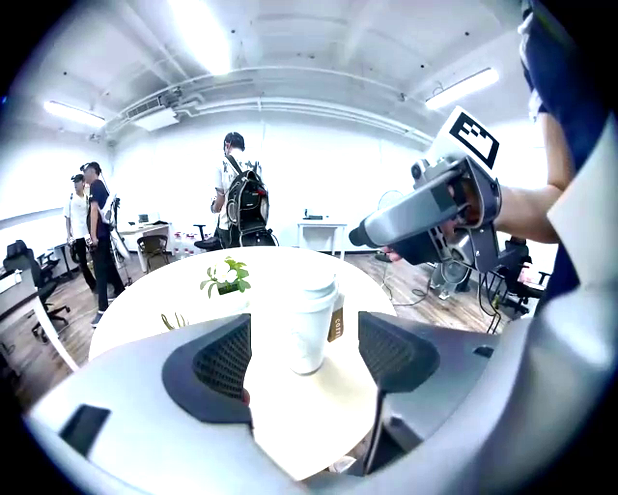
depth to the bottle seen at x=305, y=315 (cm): 15
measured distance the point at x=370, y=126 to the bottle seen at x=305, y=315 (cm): 383
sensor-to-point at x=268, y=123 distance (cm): 226
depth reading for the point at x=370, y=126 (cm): 253
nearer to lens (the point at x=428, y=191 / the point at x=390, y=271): point at x=428, y=191
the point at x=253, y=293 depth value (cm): 44
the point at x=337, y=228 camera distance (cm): 286
